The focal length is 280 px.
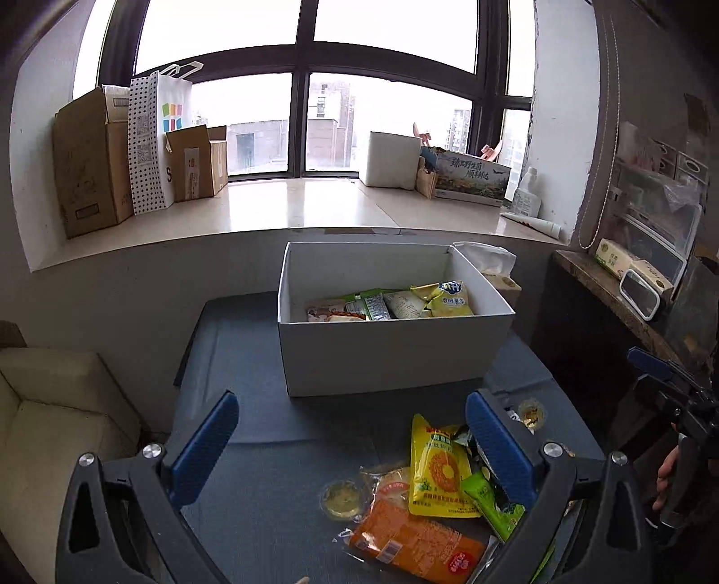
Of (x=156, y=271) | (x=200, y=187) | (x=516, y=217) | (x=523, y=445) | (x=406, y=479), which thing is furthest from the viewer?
(x=516, y=217)

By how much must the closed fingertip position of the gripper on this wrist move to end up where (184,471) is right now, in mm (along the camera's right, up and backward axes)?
(-50, -13, 70)

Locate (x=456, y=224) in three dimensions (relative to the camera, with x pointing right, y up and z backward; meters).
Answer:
(0.226, 0.194, -0.564)

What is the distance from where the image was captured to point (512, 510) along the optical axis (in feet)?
0.640

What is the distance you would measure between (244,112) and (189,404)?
935 mm

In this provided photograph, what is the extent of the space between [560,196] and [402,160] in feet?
1.658

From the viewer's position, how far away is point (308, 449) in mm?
278

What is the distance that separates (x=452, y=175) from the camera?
0.739 m

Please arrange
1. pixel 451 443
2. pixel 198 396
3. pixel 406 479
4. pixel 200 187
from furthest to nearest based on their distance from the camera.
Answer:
pixel 200 187
pixel 198 396
pixel 451 443
pixel 406 479

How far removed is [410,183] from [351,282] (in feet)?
1.694

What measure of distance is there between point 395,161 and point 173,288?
701 mm

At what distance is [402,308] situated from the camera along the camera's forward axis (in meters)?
0.447

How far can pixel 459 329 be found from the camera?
0.306 meters

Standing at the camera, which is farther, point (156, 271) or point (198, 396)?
point (156, 271)

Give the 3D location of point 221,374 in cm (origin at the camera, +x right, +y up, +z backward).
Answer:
(-18.6, -8.9, -34.8)

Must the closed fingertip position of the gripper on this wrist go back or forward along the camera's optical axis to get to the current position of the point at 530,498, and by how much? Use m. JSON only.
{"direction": "back", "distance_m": 0.078}

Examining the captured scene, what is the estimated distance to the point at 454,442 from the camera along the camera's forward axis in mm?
277

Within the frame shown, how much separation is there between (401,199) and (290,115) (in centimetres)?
51.0

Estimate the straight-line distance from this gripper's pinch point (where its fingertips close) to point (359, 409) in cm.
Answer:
21.7

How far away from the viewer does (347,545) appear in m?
0.192

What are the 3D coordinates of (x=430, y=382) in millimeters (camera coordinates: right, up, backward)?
(105, -98, -361)

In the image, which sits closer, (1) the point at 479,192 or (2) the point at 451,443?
(2) the point at 451,443

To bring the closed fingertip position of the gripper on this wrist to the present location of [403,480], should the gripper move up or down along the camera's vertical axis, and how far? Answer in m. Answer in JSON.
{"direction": "down", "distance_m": 0.135}

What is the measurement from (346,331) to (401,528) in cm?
20.1

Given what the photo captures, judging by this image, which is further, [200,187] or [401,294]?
[200,187]

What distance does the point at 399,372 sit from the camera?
33.4cm

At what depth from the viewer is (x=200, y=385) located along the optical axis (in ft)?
1.075
